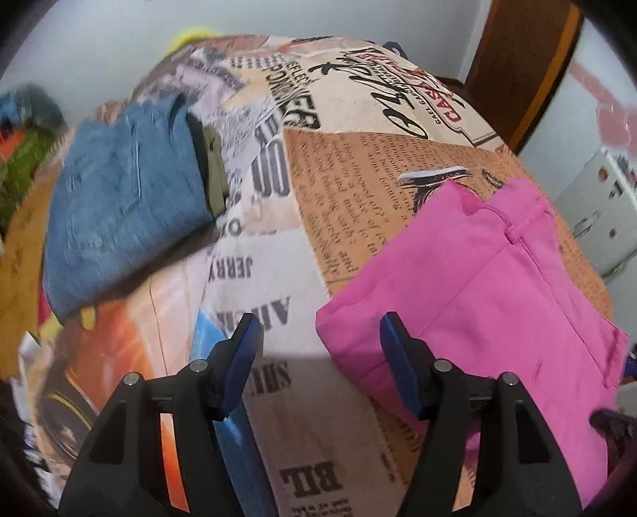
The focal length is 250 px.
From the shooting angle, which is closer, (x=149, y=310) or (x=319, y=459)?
(x=319, y=459)

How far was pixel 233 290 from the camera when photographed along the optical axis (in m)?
0.138

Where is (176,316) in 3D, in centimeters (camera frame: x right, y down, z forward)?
(-10.8, 4.6, 15.8)

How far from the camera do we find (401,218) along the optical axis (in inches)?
7.50

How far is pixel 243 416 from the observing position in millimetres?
98

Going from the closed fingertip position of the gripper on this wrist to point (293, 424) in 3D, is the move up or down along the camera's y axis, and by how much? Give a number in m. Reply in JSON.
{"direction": "down", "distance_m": 0.047}

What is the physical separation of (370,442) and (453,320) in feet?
0.242

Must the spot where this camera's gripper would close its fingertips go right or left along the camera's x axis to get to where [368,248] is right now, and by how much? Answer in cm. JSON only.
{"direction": "right", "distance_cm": 3.3}

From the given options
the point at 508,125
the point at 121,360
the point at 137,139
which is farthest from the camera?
the point at 508,125

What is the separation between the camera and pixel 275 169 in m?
0.193

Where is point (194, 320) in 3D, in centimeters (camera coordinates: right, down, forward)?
(-9.2, 4.7, 15.8)

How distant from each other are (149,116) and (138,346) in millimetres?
262

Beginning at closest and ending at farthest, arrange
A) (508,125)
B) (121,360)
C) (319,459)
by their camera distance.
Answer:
(319,459) → (121,360) → (508,125)

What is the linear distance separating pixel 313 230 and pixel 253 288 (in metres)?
0.062

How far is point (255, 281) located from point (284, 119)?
16.0cm

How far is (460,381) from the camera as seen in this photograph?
0.062 m

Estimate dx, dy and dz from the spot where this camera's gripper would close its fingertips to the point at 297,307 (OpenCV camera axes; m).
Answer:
(-0.012, -0.006, 0.004)

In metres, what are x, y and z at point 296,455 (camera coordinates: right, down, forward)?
(-0.011, 0.097, 0.089)

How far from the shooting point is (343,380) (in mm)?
110

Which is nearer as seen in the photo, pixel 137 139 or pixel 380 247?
pixel 380 247

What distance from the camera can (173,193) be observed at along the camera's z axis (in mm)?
166

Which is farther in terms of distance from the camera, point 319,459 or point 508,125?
point 508,125

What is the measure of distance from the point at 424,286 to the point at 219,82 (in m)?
0.463

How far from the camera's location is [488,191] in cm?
23.8

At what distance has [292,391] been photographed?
4.22 inches

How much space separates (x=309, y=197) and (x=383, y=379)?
0.143 m

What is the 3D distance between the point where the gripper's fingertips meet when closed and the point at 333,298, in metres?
0.015
